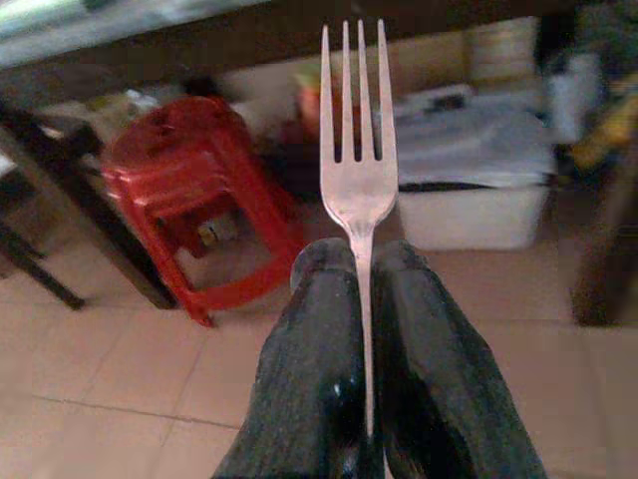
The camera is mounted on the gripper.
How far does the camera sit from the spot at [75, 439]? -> 937 millimeters.
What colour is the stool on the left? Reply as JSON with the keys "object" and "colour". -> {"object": "stool", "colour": "red"}
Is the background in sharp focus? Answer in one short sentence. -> No, the background is blurry.
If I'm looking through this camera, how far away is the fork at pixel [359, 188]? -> 109 millimeters.
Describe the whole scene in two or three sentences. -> A fork is held upright between two dark gripper fingers, with its tines pointing away from the camera. Behind it are a stool, a table edge with legs, and a pale container with something draped or piled on top. The floor is tiled, and there is more clutter at the back.
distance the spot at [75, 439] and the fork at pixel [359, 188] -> 1122 millimeters.
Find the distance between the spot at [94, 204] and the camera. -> 877 millimeters.
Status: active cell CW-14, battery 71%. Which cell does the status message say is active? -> Cell CW-14
